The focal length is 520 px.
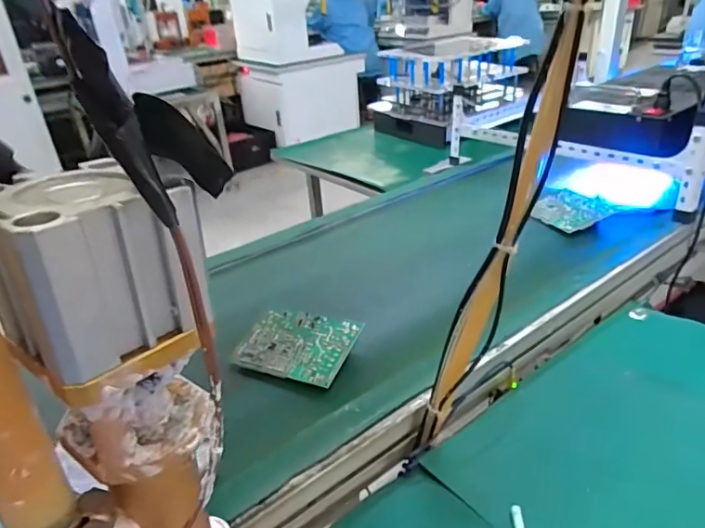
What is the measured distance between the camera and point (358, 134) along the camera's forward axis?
1.62 meters

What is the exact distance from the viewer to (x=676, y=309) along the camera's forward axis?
1653 millimetres

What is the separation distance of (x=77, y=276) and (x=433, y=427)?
0.46 m

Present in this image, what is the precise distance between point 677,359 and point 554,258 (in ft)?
0.77

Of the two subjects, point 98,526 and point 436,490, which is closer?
point 98,526

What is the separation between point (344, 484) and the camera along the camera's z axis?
1.622 ft

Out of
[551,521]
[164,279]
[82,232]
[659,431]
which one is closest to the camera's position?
[82,232]

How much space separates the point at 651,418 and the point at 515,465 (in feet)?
0.56

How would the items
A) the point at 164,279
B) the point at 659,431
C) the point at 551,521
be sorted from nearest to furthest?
1. the point at 164,279
2. the point at 551,521
3. the point at 659,431

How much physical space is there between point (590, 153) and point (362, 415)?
2.254ft

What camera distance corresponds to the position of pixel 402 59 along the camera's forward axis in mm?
1566

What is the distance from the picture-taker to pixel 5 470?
0.12m

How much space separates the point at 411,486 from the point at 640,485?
0.703 feet

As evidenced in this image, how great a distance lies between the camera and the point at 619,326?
0.67m

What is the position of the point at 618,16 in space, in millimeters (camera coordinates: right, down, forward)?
(672, -627, 1316)

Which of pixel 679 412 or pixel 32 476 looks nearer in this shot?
pixel 32 476

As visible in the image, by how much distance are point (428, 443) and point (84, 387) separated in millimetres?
457

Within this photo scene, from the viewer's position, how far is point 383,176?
1562 millimetres

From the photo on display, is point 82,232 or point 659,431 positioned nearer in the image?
point 82,232

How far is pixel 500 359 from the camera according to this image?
0.60 m

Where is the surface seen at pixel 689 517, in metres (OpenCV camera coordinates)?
(0.294, 0.221, 0.447)

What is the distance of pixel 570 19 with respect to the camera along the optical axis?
0.34 meters

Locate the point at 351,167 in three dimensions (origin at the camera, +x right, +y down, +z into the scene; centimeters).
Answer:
(-0.3, -28.9, 155.8)
